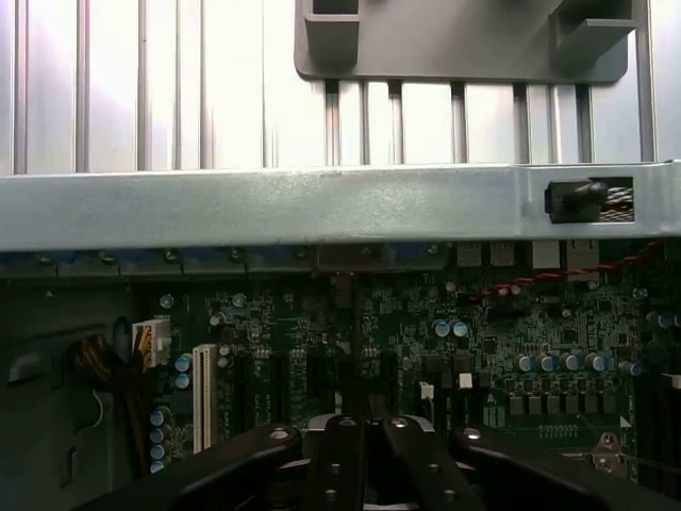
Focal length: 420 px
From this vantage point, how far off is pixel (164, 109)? 26.1 cm
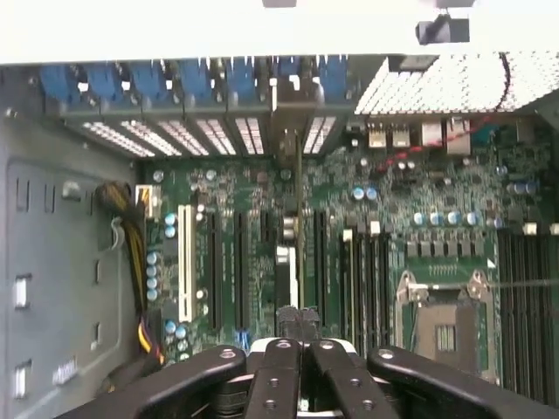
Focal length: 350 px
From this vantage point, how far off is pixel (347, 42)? 12.1 cm
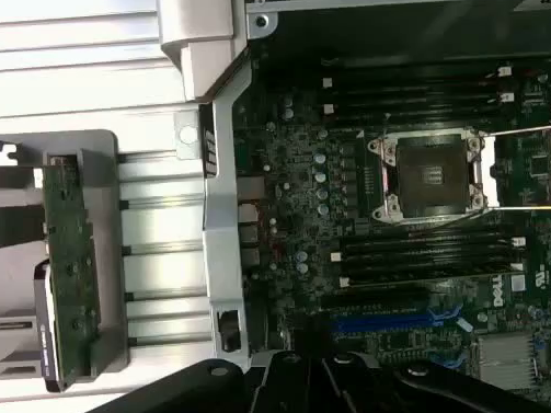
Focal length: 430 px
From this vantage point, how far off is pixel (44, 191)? 28.3 cm
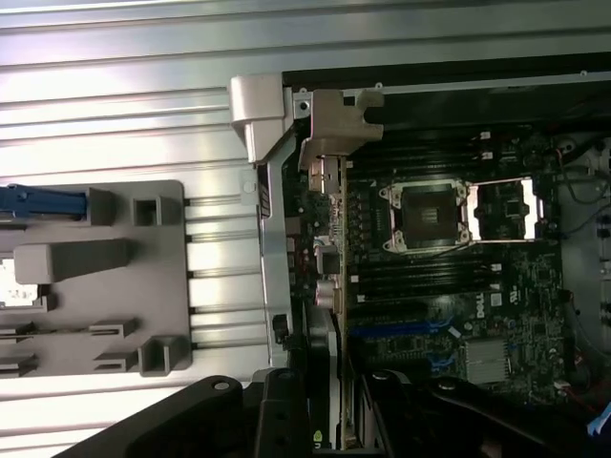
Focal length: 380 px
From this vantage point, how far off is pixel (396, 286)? 39.7 cm
